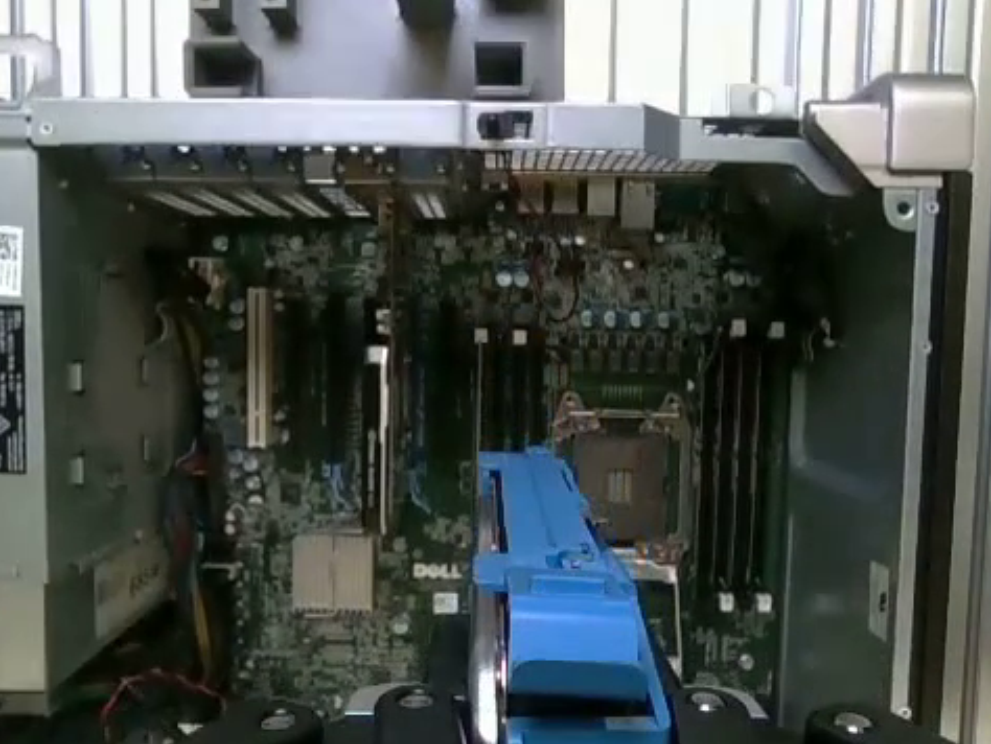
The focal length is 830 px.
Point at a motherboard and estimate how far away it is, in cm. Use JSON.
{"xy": [619, 329], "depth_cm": 44.2}
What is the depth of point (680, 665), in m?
0.454
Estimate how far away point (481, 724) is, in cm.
11.7
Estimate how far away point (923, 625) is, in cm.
31.8
